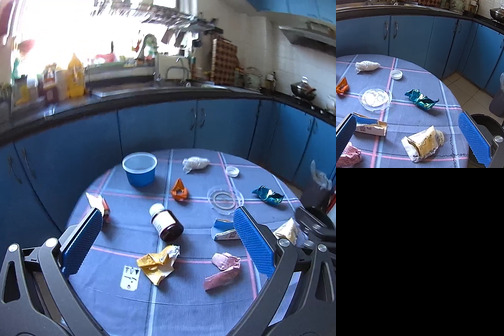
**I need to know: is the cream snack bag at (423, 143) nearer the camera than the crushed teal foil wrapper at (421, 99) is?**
yes

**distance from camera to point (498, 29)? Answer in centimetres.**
It's roughly 108.9cm from the lens.

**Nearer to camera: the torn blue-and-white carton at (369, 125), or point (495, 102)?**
The torn blue-and-white carton at (369, 125), I think.

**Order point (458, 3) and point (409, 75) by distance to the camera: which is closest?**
Point (409, 75) sits closer.

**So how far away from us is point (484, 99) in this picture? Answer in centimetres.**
Maybe 139.7cm.

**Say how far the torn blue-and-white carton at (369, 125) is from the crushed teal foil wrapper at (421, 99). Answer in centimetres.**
Roughly 14.6cm in a straight line.

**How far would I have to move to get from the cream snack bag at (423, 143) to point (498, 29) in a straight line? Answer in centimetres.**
It's about 140.1cm.

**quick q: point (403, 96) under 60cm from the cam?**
yes

